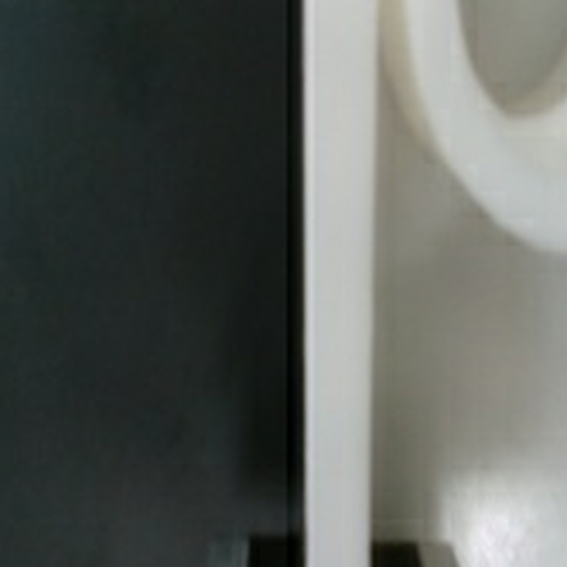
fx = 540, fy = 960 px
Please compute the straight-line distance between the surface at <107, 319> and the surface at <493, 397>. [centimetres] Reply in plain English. 6.0 cm
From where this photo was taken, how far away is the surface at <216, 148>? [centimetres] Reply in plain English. 8.3 cm, roughly.
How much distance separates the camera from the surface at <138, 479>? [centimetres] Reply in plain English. About 9.2 cm.
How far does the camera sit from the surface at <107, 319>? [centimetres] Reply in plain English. That's 8.8 cm.
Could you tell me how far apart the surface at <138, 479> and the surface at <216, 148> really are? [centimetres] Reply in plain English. About 3.5 cm apart.
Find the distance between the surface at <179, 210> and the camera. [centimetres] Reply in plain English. It's 8.5 cm away.
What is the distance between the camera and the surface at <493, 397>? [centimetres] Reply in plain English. 7.5 cm or so.
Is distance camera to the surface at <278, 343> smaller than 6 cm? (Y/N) N
